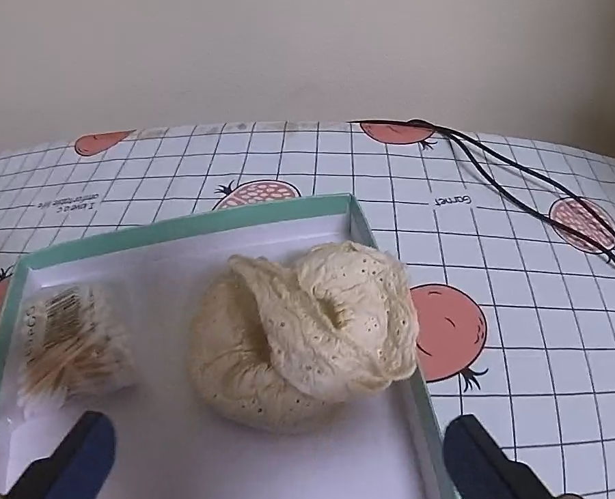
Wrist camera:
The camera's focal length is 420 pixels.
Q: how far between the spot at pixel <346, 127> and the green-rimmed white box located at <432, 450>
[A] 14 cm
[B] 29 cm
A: [B]
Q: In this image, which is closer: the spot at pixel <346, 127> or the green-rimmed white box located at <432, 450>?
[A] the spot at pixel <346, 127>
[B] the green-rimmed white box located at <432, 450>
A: [B]
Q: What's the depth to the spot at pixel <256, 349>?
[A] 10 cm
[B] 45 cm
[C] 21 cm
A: [C]
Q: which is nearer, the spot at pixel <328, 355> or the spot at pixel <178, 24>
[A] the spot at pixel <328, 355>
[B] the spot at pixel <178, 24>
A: [A]
